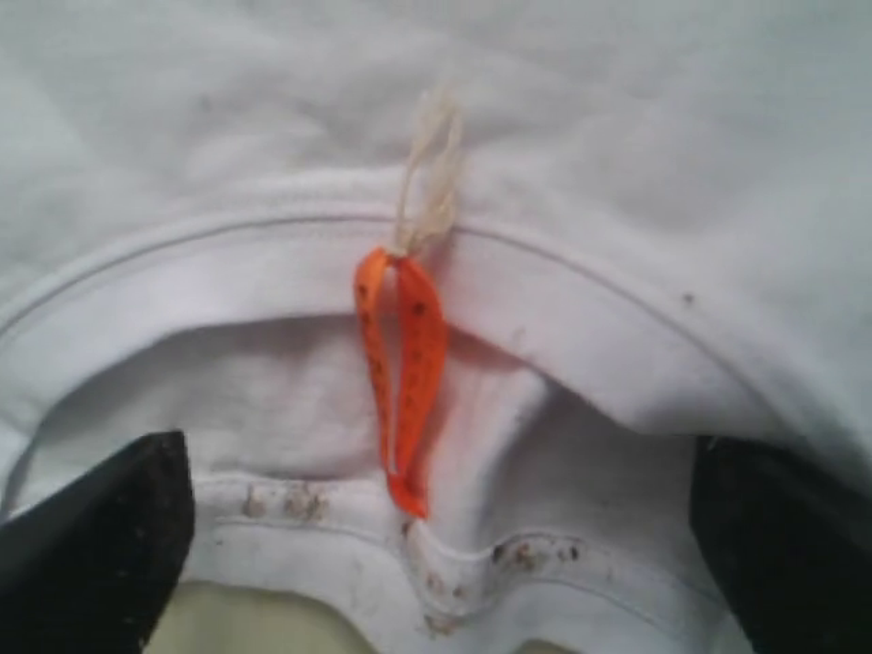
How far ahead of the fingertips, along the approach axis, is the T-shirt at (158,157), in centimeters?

Approximately 2.2 cm

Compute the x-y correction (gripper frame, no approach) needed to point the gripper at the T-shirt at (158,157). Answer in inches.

Left: 2.0 in, up: 2.1 in

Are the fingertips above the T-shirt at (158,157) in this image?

No

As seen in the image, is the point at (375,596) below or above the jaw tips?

Below

